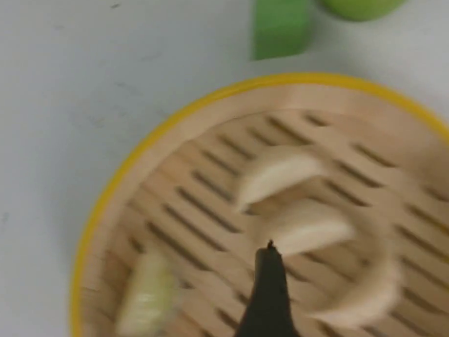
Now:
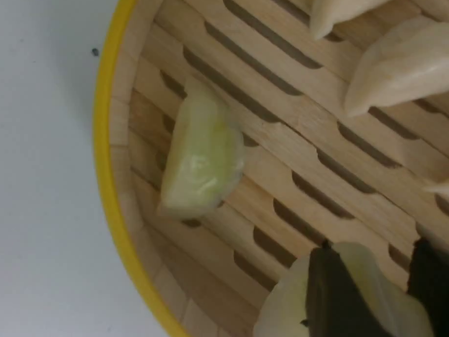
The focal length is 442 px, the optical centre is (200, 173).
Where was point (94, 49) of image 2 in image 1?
hidden
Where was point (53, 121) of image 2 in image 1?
[51, 275]
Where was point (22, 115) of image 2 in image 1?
[29, 271]
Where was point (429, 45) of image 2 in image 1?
[307, 216]
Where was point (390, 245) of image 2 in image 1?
out of view
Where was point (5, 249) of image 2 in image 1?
out of view
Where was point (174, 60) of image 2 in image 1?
[138, 228]
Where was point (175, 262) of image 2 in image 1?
out of view
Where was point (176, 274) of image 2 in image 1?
out of view
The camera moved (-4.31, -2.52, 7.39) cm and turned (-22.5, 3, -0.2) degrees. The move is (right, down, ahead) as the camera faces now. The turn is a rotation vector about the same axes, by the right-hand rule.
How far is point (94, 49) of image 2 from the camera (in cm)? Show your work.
Same point in image 1: hidden, so can't triangulate
Estimated depth ≈ 23.6 cm
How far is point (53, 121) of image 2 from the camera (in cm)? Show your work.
Same point in image 1: (51, 275)
Lens distortion: small
Corrected for the turn = (51, 275) rotated by (22.5, -3, 0.2) degrees = (26, 99)
Disparity in x = 26 − 53 = -27 px
Pixels from centre = 26 − 200 = -174 px
Depth = (focal length × move right − pixels from centre × move ahead) / disparity = (442 × (-4.31) − (-174) × 7.39) / (-27) = (-1905.02 − (-1285.86)) / (-27) = -619.16 / (-27) = 22.9 cm
